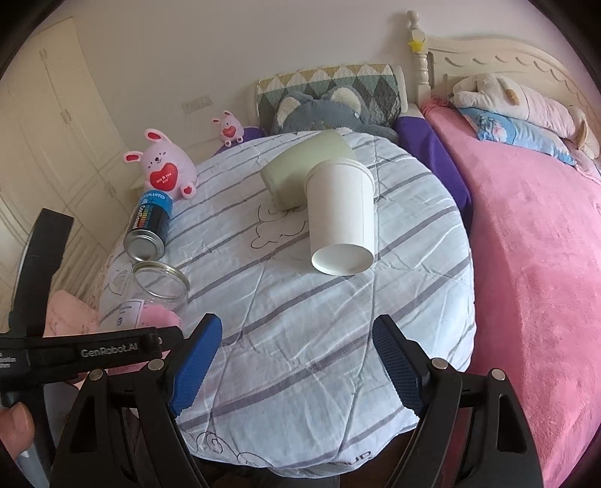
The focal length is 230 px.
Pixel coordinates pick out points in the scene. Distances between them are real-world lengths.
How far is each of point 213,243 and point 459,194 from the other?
55.0 cm

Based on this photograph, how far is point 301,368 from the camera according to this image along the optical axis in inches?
6.36

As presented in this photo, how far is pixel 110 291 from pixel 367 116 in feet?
3.289

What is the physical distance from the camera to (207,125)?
128.5cm

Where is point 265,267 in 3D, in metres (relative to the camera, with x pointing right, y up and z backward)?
(-0.032, -0.010, -0.236)

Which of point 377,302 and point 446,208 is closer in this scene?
point 377,302

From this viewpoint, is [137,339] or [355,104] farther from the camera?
[355,104]

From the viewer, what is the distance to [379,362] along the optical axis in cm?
15.1

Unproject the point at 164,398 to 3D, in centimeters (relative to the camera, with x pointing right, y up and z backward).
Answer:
(-4.5, -4.8, -5.8)

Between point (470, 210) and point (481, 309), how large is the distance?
248 mm

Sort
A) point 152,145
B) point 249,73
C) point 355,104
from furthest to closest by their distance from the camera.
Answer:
point 249,73
point 355,104
point 152,145

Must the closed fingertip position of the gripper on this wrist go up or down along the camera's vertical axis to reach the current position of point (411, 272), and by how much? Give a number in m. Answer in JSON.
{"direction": "up", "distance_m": 0.023}

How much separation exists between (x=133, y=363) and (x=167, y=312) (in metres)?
0.080

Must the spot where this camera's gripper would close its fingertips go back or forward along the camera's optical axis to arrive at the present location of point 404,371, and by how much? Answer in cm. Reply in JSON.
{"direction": "back", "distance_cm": 5.2}

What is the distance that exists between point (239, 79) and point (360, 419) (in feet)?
4.801

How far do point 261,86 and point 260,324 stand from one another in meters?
1.172

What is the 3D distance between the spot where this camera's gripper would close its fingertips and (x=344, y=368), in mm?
62

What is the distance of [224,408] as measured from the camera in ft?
0.497

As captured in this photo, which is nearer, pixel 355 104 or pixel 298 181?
pixel 298 181

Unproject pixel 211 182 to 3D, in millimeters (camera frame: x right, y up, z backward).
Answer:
(-158, 141, -398)

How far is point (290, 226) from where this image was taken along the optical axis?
0.266 meters

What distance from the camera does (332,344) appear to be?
168mm

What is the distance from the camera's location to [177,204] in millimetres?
382

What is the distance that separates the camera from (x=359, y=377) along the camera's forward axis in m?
0.147

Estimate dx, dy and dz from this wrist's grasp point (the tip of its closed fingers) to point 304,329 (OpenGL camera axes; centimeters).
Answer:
(0.5, -2.1, -5.3)

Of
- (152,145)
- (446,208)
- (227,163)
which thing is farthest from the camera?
(227,163)

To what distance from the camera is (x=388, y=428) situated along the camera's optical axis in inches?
5.09
